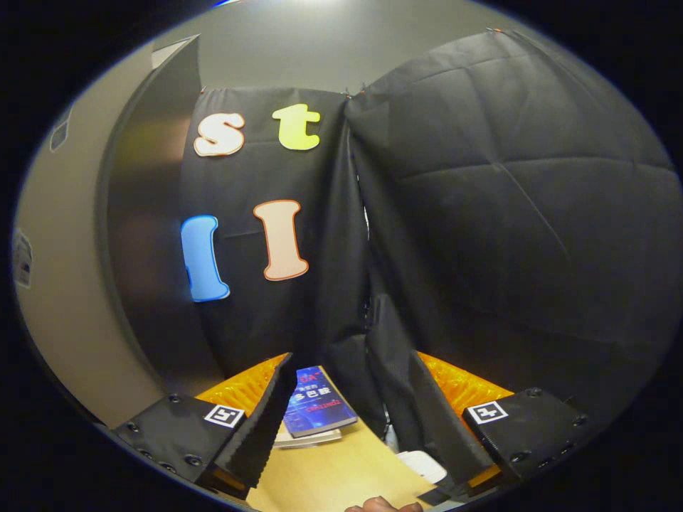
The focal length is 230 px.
Depth to the black cloth wall @ (506, 213), please. Tell me briefly.
Answer: It's roughly 33.0 centimetres from the lens.
How far apart, point to point, are the spot at (424, 306) and the blue book @ (315, 413)? Tell me briefly.
Answer: About 40.3 centimetres.
Can you tell me whether the spot at (424, 306) or the blue book @ (315, 413) is closer to the camera? Tell me briefly.
Answer: It's the blue book @ (315, 413).
What's the camera-distance offset of the spot at (377, 324) beyond the spot at (408, 268)? Tell me briefly.
Answer: I'd say 12.6 centimetres.
Judging by depth only, is the spot at (504, 274) nearer to the viewer than the spot at (276, 195)? Yes or no?
Answer: yes
Could you work out the distance between the black cloth wall @ (506, 213) and the spot at (229, 143)? Tell me briefly.
Answer: Best guess: 78.0 centimetres.
Guess how far the spot at (240, 359) is from the lens. Tell me briefly.
Answer: Approximately 65.5 centimetres.
In this picture, how far from the camera is the spot at (229, 143)? Tell me briefly.
Answer: 59.1 centimetres from the camera.
